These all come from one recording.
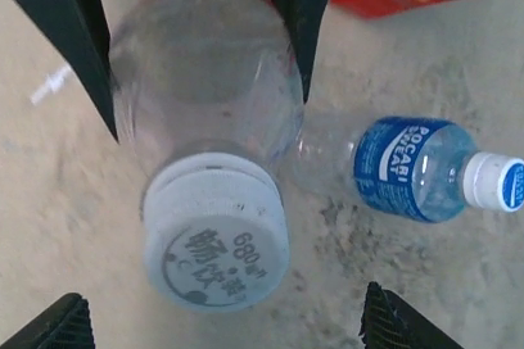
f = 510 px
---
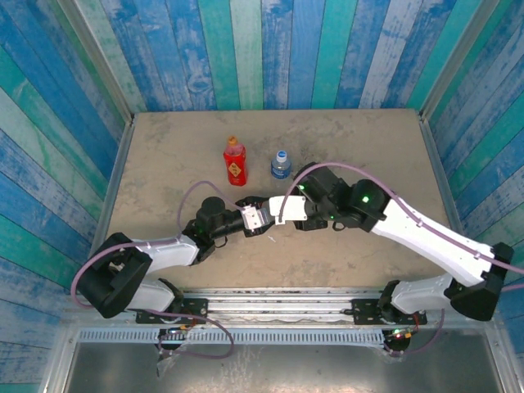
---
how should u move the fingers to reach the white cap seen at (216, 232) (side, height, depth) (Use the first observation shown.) left by 0.002 m; up by 0.013 m; forward by 0.008 m
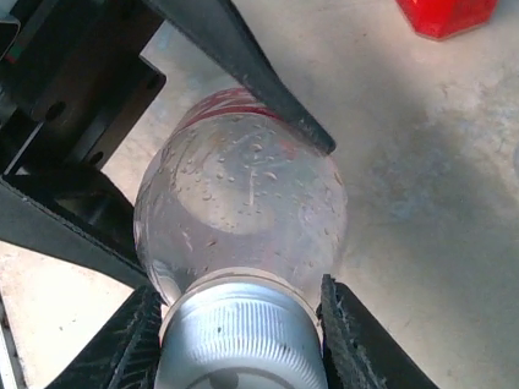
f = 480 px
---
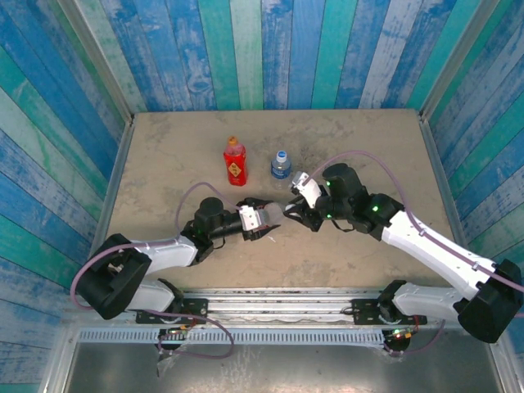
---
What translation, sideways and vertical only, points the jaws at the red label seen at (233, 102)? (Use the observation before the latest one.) left by 0.003 m; up by 0.011 m
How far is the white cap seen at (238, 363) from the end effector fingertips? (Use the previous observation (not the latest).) around 0.019 m
